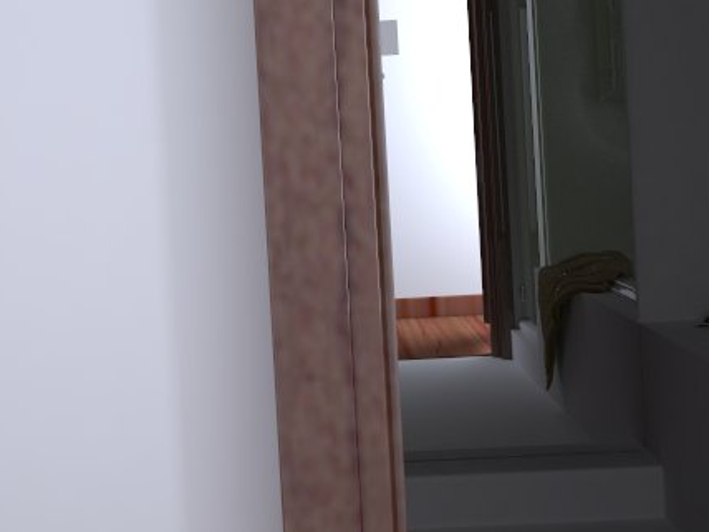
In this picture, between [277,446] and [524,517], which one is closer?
[277,446]

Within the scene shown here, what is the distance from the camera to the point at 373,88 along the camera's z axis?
3.58ft

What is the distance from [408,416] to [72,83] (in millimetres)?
2761

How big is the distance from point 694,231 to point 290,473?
9.44ft

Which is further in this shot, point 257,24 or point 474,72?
point 474,72

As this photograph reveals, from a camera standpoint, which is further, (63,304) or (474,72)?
(474,72)

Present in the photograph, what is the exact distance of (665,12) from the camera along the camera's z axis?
3.75m

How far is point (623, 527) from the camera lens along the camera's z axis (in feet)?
11.8

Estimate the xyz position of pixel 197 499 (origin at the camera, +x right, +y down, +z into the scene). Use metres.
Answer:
(-0.12, 0.18, 1.13)

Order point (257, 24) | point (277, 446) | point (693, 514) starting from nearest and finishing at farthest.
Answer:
point (257, 24) < point (277, 446) < point (693, 514)

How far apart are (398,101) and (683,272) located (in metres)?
0.84

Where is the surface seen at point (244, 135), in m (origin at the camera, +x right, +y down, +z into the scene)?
(-0.08, -0.10, 1.11)

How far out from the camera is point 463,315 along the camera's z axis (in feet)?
12.4

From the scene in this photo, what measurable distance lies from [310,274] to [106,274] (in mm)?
164

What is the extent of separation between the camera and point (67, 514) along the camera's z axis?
3.70ft

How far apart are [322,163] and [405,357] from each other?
2.74m

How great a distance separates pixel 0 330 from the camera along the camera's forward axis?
1.11 metres

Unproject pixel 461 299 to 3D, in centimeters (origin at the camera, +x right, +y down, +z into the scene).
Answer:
(27, 8, 377)

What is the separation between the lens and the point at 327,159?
1.06m

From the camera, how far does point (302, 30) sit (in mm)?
1052

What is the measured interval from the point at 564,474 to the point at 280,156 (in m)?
2.72

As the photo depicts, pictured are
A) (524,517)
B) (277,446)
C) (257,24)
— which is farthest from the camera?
(524,517)

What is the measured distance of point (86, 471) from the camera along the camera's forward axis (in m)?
1.13
